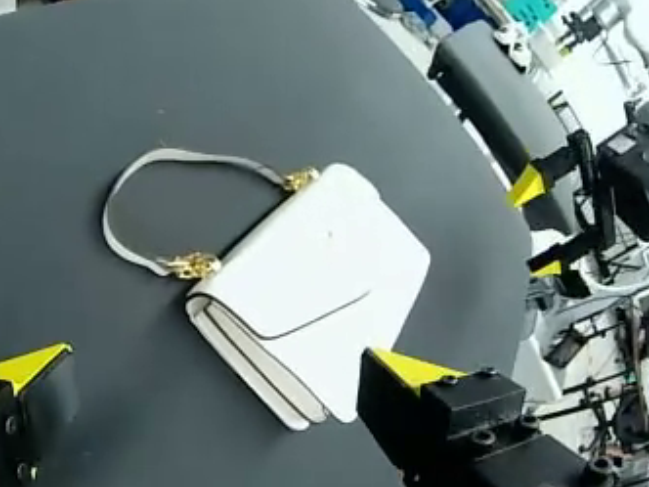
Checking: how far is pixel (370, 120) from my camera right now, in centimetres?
55.3
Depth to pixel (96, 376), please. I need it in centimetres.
22.0
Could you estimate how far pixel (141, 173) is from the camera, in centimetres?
29.7
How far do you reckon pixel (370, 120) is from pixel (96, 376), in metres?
0.465
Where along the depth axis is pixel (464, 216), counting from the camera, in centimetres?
61.6
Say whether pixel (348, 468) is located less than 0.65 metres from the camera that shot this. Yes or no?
Yes.
